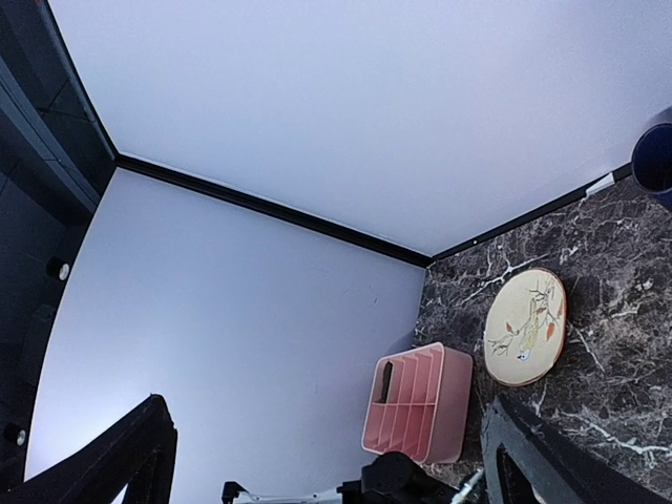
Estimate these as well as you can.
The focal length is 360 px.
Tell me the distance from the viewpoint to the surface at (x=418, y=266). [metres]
Estimated at 1.045 metres.

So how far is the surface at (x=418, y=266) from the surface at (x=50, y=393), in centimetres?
Roughly 108.6 centimetres in a straight line.

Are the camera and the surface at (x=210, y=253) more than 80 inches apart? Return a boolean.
False

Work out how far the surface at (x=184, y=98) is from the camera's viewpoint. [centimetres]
60.0 centimetres, roughly.

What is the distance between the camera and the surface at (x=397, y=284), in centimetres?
That's 101.8 centimetres.

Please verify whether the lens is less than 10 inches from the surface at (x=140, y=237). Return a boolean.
False

